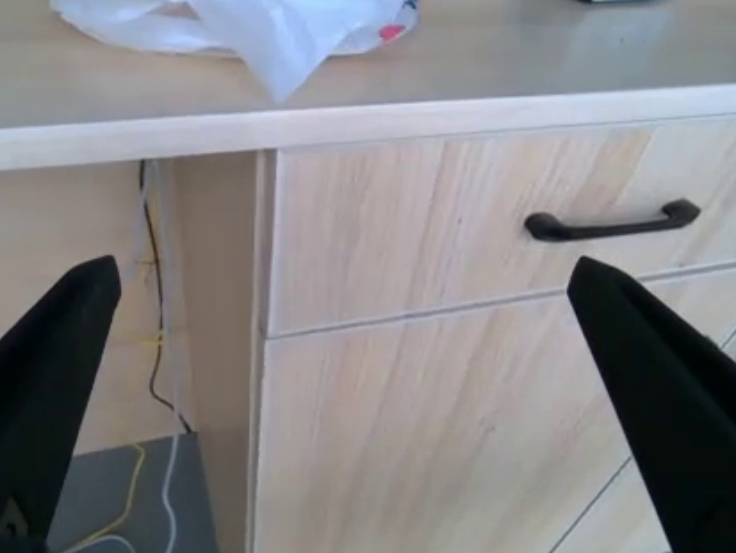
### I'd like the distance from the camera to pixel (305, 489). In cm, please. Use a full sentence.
Pixel (305, 489) sits 50.0 centimeters from the camera.

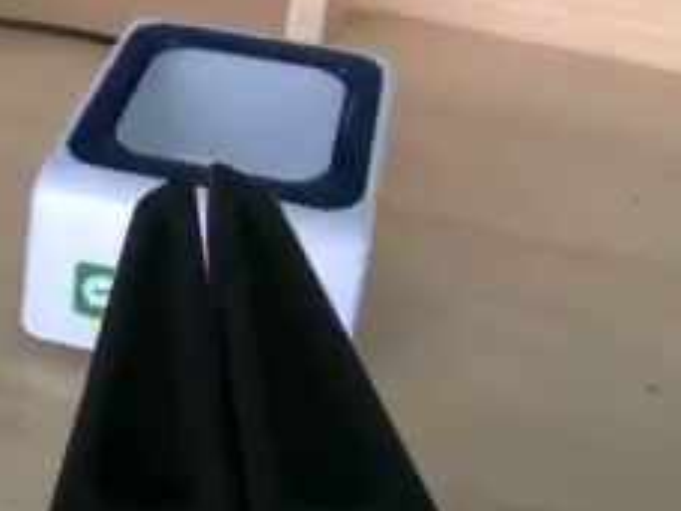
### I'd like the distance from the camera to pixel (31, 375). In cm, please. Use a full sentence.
Pixel (31, 375) sits 27.8 centimeters from the camera.

